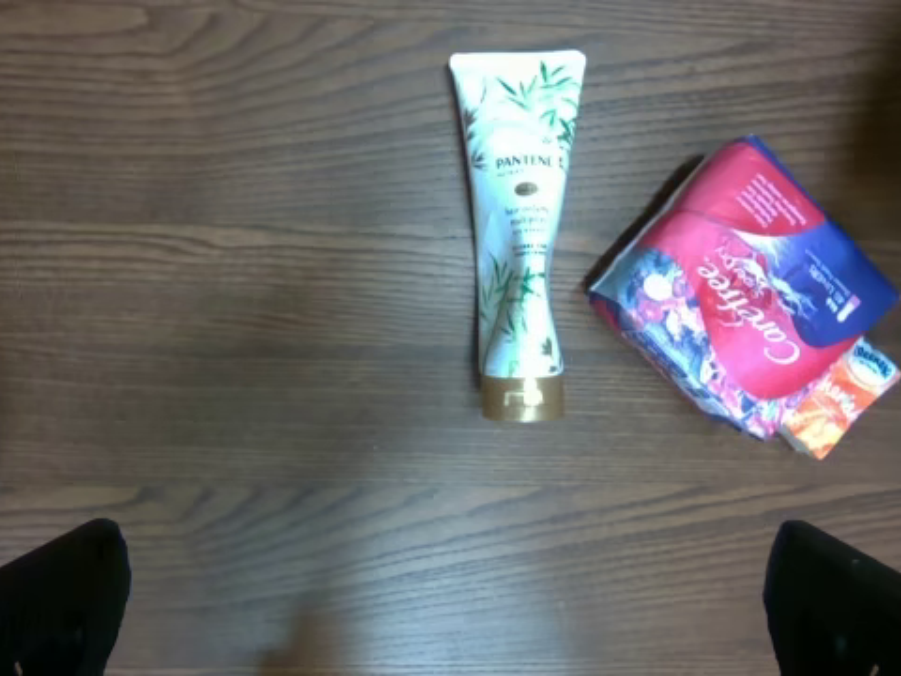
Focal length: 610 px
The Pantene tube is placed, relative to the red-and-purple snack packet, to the left in this shot.
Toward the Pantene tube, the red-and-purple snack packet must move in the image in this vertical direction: up.
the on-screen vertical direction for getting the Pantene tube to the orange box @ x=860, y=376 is down
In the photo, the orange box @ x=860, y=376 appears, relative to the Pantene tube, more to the right.
